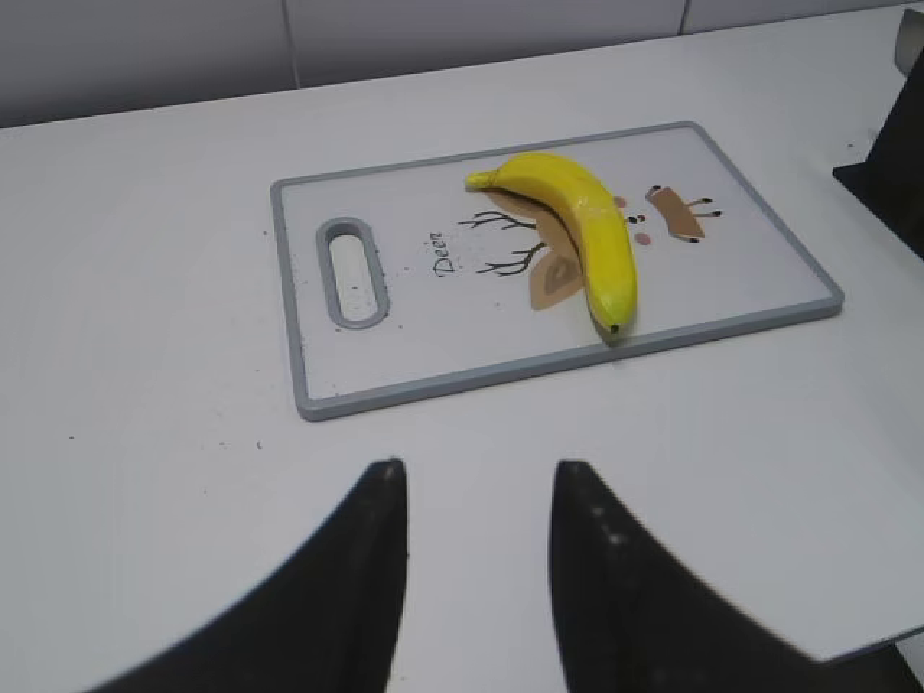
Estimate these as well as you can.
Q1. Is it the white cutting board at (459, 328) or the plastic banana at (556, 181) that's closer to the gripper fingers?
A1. The white cutting board.

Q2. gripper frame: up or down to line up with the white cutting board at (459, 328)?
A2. Down.

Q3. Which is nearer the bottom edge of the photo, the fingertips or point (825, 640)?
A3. Point (825, 640).

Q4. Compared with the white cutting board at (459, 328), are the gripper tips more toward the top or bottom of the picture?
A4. Bottom.

